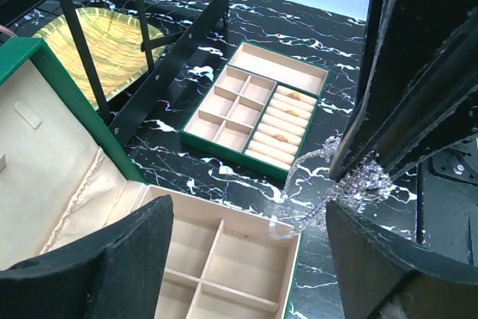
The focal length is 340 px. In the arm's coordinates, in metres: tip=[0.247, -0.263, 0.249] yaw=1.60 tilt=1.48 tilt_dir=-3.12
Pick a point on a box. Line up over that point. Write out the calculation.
Box: at (251, 121)
Where the gripper would land: (231, 317)
Error right in the image ≈ 0.016 m
Error up in the image ≈ 0.260 m
Image right, in the arm's axes = (cos(yaw), sin(yaw)) = (cos(1.60), sin(1.60)) = (-0.029, 1.000)
Image up, in the arm's axes = (-sin(yaw), cos(yaw)) = (-1.000, -0.029)
Move = error right × image right + error up × image up = 0.016 × (-0.029, 1.000) + 0.260 × (-1.000, -0.029) = (-0.260, 0.008) m
New position = tip + move = (0.247, -0.263) + (-0.260, 0.008) = (-0.013, -0.255) m
Length of the move = √((-0.260)² + 0.008²) = 0.260 m
Lined up before moving (within 0.02 m)? 0.260 ≥ 0.02, so no
